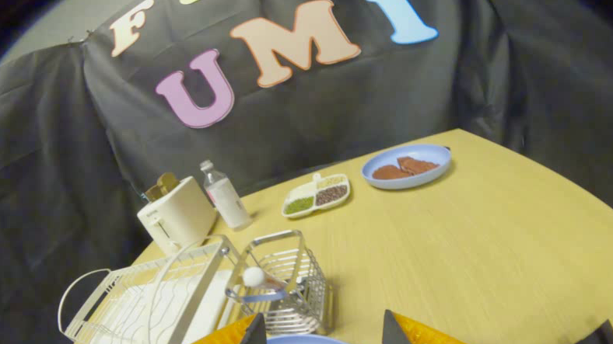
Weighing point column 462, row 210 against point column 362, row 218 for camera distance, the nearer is point column 462, row 210.
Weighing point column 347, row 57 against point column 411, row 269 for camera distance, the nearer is point column 411, row 269.
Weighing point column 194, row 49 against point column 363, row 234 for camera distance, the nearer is point column 363, row 234.
